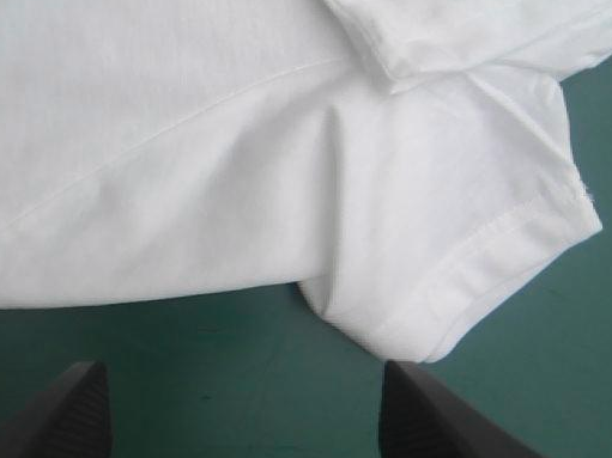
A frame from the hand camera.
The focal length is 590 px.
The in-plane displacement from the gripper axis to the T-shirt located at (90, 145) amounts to 53 mm left and 33 mm up.
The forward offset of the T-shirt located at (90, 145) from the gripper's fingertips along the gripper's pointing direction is 106 mm.
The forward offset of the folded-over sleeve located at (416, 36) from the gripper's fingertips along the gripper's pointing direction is 118 mm.
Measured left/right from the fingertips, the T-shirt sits 53 mm left.
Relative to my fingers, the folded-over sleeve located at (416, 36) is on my right.
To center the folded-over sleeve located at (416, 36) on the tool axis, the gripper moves 62 mm right and 69 mm up.
